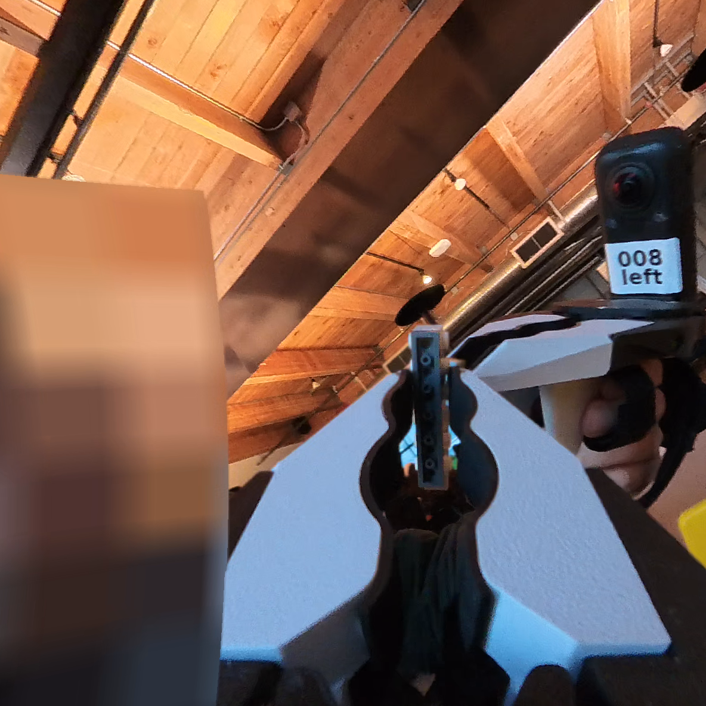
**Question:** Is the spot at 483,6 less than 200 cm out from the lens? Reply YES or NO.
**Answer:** NO

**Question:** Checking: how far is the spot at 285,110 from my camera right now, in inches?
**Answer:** 138.5 in

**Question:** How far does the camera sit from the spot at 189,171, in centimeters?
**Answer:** 355.2 cm

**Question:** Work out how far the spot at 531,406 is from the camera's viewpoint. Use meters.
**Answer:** 0.224 m

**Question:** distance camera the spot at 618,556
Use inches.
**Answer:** 2.6 in

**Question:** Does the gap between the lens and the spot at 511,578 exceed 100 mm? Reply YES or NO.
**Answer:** NO

